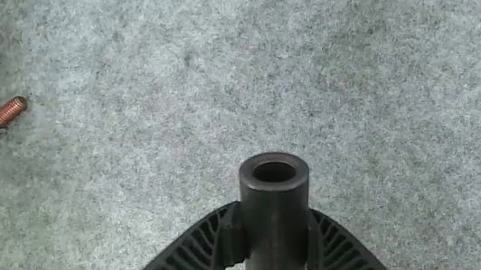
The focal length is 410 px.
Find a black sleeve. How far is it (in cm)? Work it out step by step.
Location: (273, 206)
Edges: (242, 220), (308, 218)
Apparent span = sqrt((308 - 242)^2 + (220 - 218)^2) = 66 px
Real span: about 1.9 cm
Distance from the camera = focal length * real span / apparent span = 410 * 1.9 / 66 = 11.8 cm
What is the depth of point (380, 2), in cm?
23.0
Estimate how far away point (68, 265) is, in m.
0.256
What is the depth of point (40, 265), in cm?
25.9
